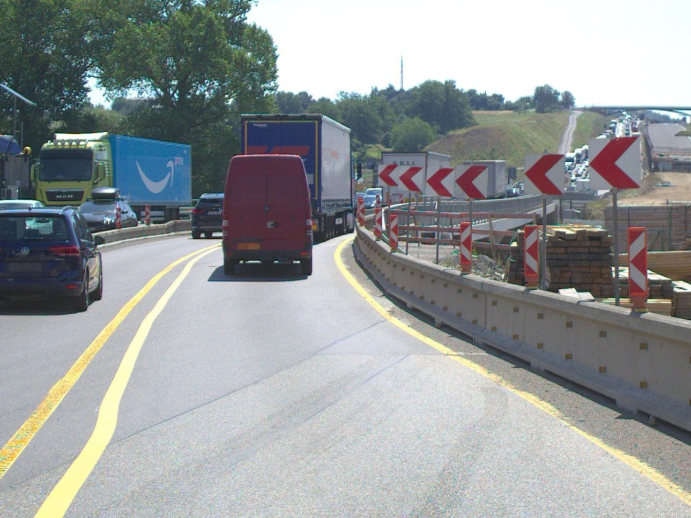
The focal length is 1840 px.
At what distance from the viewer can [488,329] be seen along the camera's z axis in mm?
23481

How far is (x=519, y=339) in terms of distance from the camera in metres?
21.3

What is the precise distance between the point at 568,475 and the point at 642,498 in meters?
0.89

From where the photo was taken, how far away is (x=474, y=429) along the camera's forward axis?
13.8m

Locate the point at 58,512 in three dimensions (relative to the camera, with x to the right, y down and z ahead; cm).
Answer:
(-155, 136, 993)

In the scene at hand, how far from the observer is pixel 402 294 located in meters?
34.0

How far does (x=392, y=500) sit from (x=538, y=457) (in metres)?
2.08

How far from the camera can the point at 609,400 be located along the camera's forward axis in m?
15.7

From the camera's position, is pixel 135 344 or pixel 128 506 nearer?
pixel 128 506

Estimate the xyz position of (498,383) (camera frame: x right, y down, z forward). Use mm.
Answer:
(1461, 1180, 17540)

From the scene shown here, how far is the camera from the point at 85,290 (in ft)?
92.0

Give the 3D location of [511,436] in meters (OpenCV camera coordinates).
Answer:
(1.20, 1.28, 13.29)

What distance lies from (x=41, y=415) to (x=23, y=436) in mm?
1514

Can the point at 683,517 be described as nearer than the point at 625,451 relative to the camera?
Yes

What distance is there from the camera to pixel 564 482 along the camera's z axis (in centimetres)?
1094

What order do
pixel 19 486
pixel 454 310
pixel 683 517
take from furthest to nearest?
pixel 454 310 > pixel 19 486 > pixel 683 517

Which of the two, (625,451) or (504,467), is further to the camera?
(625,451)

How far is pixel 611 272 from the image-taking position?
3425cm

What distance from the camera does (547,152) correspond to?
880 inches

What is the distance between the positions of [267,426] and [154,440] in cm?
114

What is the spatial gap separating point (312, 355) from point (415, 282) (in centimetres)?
1273

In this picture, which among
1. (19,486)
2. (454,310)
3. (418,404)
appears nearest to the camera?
(19,486)

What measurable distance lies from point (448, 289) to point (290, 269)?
513 inches
